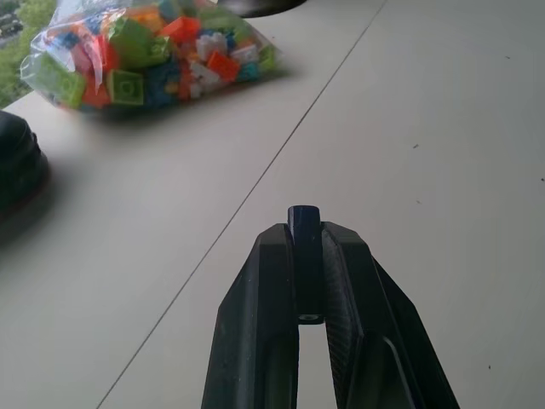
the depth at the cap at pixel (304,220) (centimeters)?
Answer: 9.4
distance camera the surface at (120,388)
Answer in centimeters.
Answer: 16.0
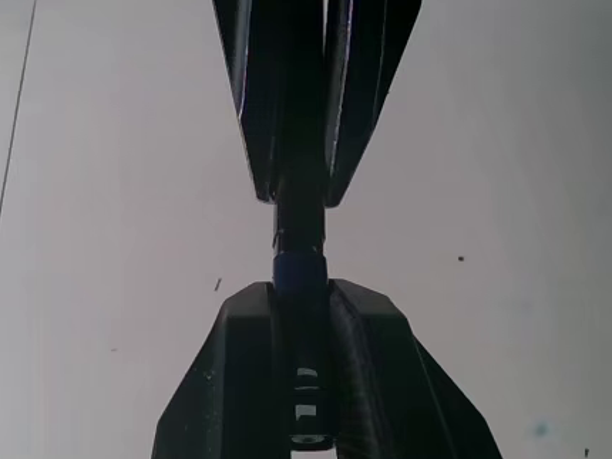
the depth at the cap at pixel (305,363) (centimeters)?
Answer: 8.8
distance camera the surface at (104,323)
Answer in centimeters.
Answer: 19.3
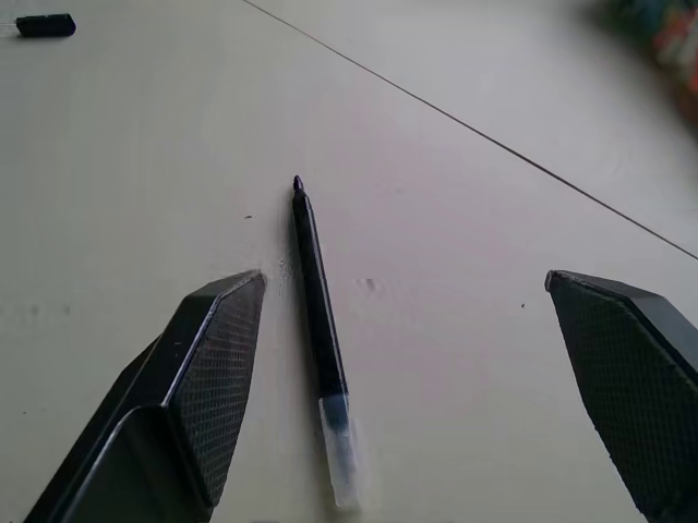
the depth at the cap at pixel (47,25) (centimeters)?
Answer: 25.0
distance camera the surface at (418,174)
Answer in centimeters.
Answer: 19.8
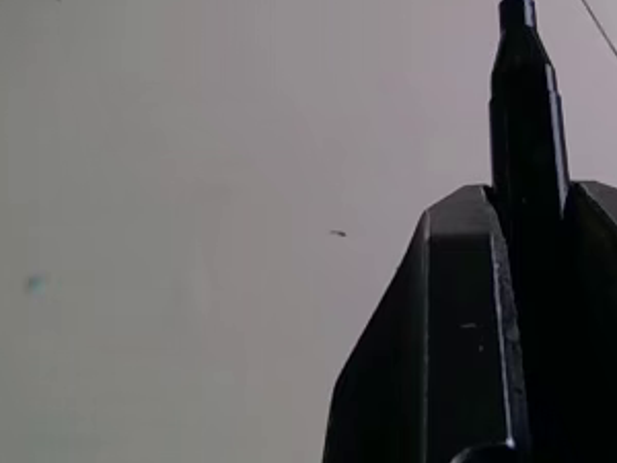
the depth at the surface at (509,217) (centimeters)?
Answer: 8.5
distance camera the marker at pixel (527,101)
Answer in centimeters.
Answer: 9.3
